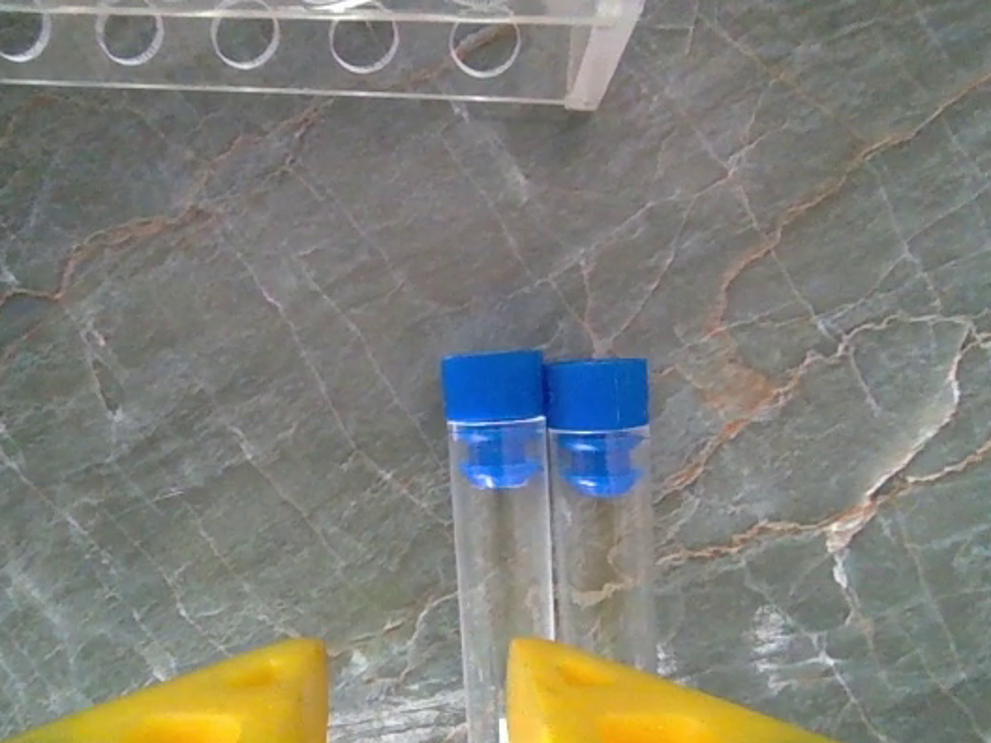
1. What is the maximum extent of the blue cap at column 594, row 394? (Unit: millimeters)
15 mm
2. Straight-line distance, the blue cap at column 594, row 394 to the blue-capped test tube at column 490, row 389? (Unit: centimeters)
1.5 cm
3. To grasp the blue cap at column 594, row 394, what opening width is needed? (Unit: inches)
0.4 in
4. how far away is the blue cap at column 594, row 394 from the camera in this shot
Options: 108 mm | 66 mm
108 mm
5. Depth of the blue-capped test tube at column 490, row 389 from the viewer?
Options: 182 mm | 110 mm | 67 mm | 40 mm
110 mm
